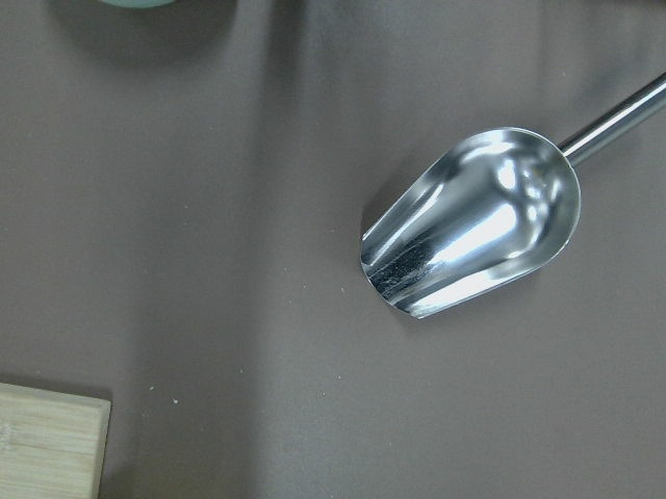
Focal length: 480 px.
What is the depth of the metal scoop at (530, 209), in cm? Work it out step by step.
True size ≈ 9.4 cm
Edge pixels: (495, 129), (552, 258)
Apparent size = √((552 - 495)² + (258 - 129)²) = 141 px
Depth = focal length × true size / apparent size = 480 × 9.4 / 141 = 32.0 cm
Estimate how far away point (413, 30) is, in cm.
34.8
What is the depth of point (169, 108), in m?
0.342
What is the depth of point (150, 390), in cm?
34.4
